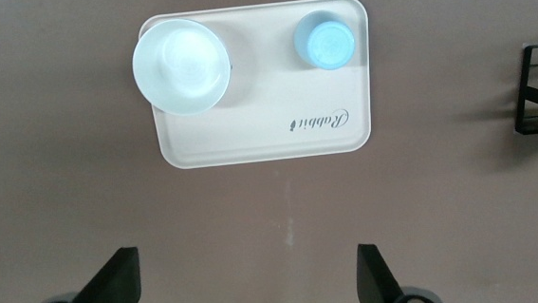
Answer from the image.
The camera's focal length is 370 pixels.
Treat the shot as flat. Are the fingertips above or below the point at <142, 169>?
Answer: The fingertips appear below the point at <142, 169> in the shot.
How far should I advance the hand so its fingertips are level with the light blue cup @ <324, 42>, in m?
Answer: Around 0.266 meters forward.
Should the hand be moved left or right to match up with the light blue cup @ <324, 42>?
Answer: Pretty sure it's right.
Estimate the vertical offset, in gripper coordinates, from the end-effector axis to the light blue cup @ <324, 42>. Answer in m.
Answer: The gripper should go 0.120 meters up.
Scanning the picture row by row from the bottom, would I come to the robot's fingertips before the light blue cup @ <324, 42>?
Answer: Yes.
